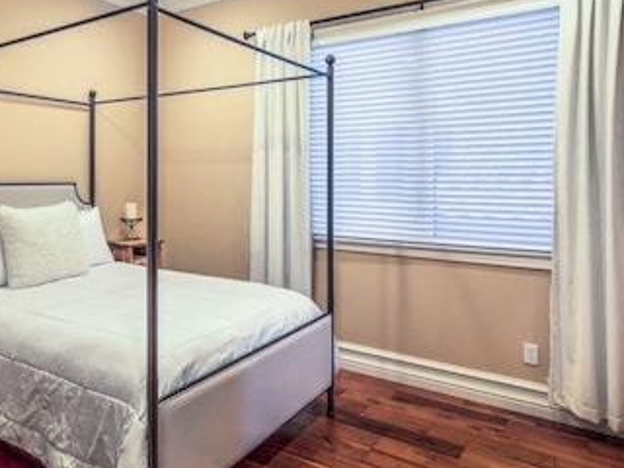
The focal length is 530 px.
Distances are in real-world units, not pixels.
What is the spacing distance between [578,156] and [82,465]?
2720 mm

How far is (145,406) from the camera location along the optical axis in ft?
5.83

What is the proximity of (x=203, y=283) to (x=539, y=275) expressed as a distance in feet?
6.11

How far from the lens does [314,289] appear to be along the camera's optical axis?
12.6ft

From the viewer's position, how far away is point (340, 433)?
115 inches

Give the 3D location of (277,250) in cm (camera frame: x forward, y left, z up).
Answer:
(377, 27, -11)

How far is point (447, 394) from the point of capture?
3543mm

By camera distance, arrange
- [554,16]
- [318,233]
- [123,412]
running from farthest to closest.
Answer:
[318,233] → [554,16] → [123,412]

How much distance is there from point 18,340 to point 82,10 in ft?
9.13

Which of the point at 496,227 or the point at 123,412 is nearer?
the point at 123,412

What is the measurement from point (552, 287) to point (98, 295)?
239cm

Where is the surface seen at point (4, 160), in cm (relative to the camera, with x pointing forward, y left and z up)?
(326, 211, 49)

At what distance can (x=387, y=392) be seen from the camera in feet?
11.5

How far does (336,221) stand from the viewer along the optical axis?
3.82 meters

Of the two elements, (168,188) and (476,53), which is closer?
(476,53)

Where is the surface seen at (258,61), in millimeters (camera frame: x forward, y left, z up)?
(3840, 417, 1291)

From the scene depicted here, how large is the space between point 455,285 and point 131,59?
3090 millimetres

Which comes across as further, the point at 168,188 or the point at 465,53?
the point at 168,188

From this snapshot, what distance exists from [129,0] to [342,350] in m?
3.29

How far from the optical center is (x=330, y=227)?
316cm

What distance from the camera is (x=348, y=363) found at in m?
3.82

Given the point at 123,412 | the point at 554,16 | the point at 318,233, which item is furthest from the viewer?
the point at 318,233

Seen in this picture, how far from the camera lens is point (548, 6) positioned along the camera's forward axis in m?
3.11
